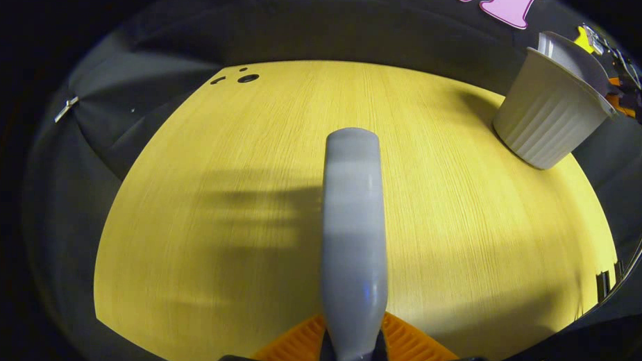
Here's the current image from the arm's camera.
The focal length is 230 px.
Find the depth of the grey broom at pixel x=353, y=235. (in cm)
10.4 centimetres
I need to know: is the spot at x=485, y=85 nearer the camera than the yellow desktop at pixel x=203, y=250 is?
no
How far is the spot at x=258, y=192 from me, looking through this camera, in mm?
239 millimetres
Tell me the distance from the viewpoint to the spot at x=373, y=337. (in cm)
8.2 centimetres
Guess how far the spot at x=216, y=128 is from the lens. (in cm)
32.6 centimetres
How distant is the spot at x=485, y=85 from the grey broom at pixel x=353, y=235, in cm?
66.0 centimetres
